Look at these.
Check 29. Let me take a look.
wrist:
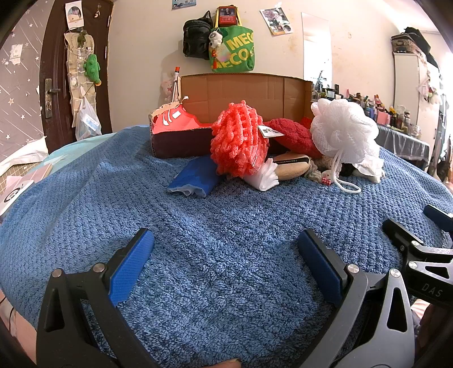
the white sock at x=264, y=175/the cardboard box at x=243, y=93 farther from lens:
The cardboard box.
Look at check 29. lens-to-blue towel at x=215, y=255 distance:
10 cm.
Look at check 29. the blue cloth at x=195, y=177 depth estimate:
16 cm.
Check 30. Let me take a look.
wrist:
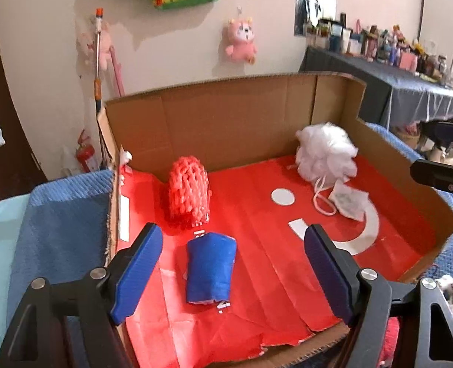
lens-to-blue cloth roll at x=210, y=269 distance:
21 cm.
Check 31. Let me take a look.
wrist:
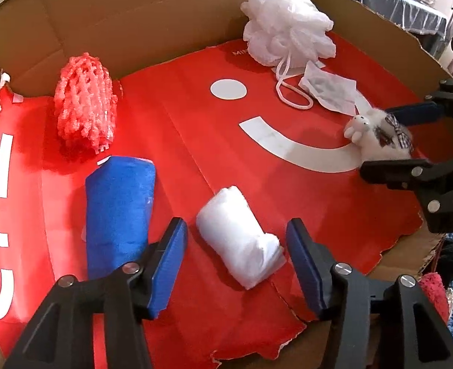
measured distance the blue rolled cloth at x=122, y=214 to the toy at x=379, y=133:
19 cm.
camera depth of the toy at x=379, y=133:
15 cm.
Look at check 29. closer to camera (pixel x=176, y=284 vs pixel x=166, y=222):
Pixel x=176, y=284.
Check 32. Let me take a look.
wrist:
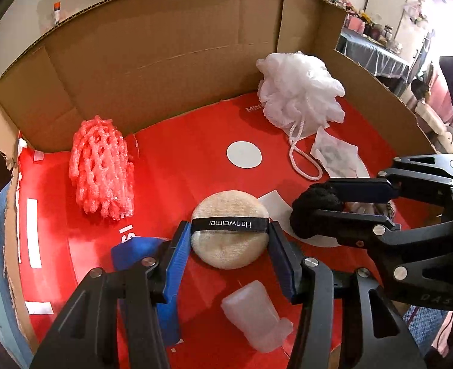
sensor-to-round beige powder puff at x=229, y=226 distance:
11 cm.
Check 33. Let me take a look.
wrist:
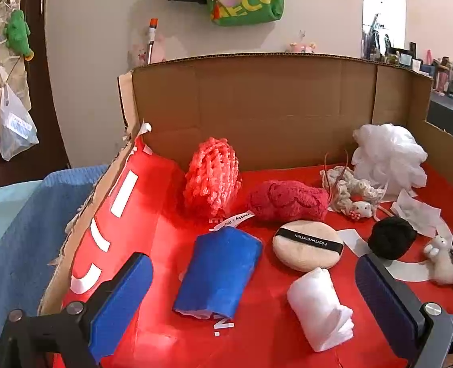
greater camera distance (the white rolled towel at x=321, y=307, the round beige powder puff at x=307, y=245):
The round beige powder puff.
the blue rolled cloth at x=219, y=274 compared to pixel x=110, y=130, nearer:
The blue rolled cloth at x=219, y=274.
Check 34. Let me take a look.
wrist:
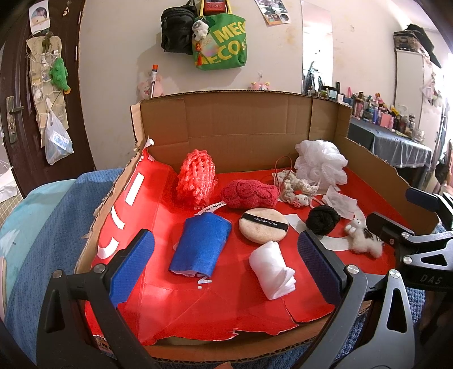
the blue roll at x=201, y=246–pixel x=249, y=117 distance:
20 cm.
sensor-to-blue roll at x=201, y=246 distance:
15 cm.
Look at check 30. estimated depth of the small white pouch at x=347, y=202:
27 cm.
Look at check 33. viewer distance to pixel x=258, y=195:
21 cm.
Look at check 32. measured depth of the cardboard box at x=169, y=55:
12 cm.
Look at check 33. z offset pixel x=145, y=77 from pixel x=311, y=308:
11 cm.
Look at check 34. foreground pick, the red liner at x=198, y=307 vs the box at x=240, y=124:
The red liner.
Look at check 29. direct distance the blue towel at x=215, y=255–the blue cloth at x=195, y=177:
8 cm.
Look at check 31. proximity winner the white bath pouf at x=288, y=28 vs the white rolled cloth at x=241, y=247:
The white rolled cloth.
